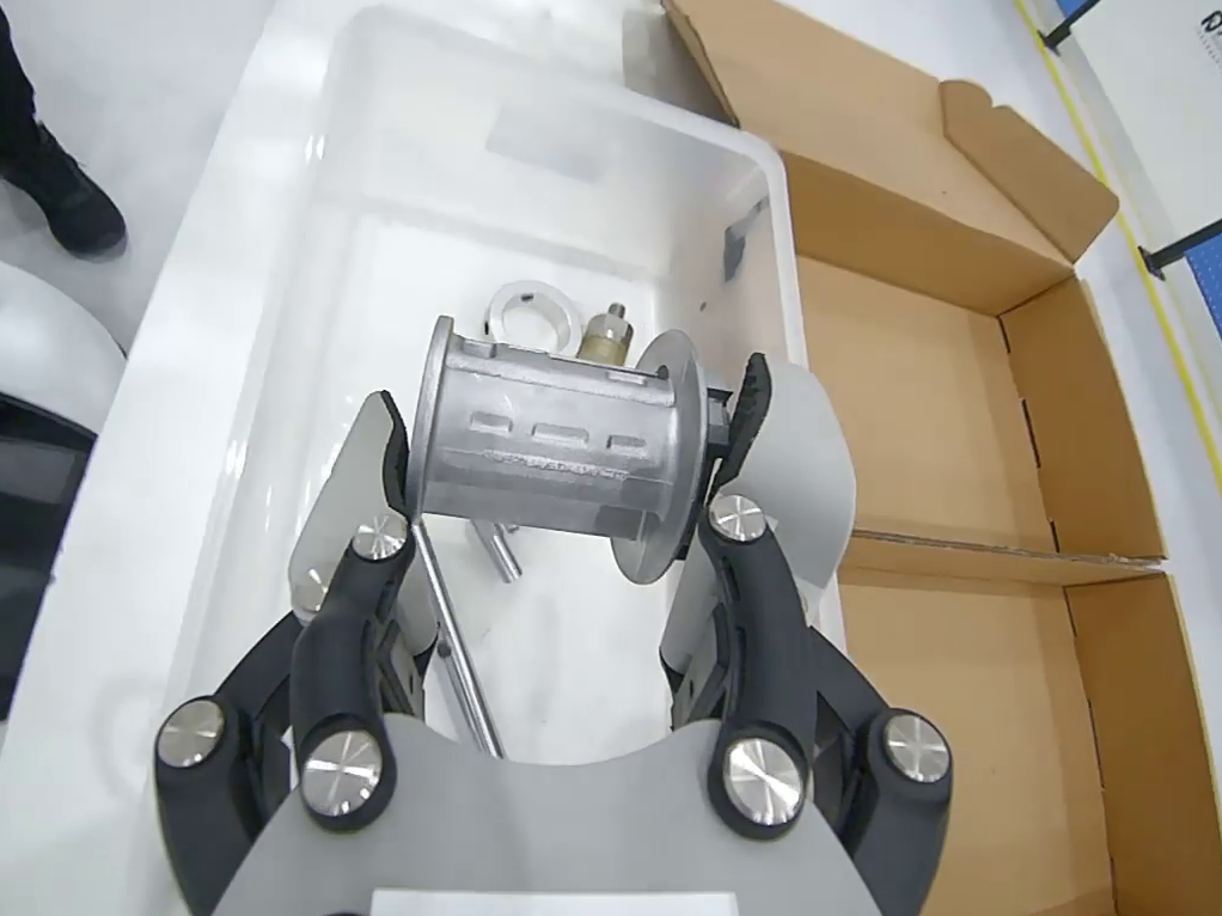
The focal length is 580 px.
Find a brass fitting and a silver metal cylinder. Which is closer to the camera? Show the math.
Brass fitting: pixel (605, 335), depth ~ 28.8 cm
Silver metal cylinder: pixel (548, 455), depth ~ 11.0 cm
Comparison: 11.0 < 28.8
Closer to the camera: silver metal cylinder
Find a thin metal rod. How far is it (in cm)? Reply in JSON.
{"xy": [459, 645], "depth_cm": 22.6}
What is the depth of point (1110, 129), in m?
2.542
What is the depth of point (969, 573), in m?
0.338
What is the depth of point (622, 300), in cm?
32.5
